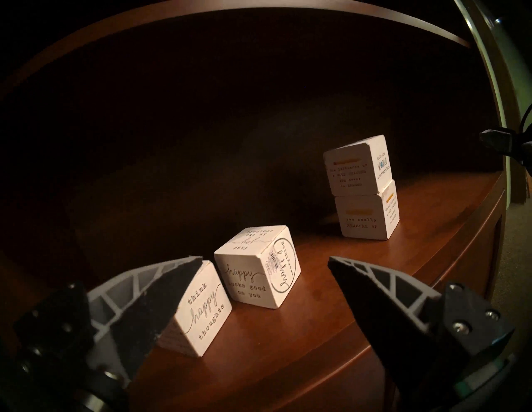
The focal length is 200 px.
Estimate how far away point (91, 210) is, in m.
0.34
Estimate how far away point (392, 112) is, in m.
0.55
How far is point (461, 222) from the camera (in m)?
0.25
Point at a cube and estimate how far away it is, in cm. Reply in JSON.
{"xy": [257, 264], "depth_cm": 22.0}
